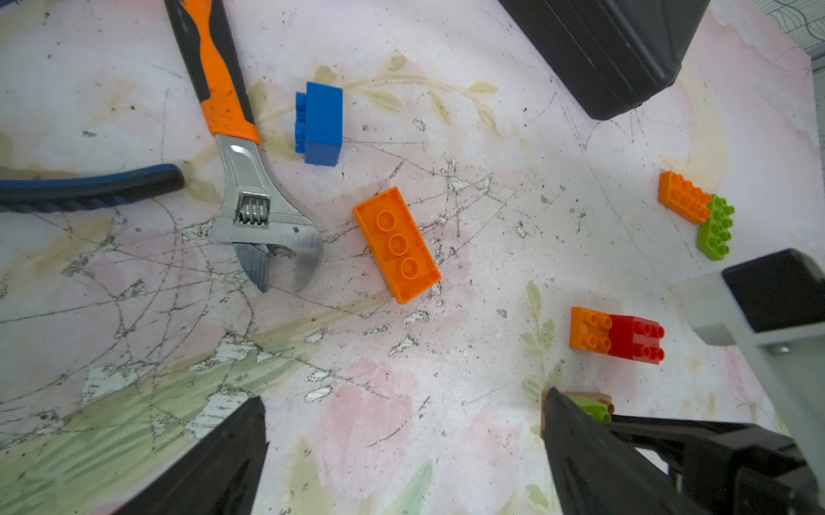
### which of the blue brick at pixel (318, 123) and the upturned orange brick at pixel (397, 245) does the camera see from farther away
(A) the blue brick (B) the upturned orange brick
B

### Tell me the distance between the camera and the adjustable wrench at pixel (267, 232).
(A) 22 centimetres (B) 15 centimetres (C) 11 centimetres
B

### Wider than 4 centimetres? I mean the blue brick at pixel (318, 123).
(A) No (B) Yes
A

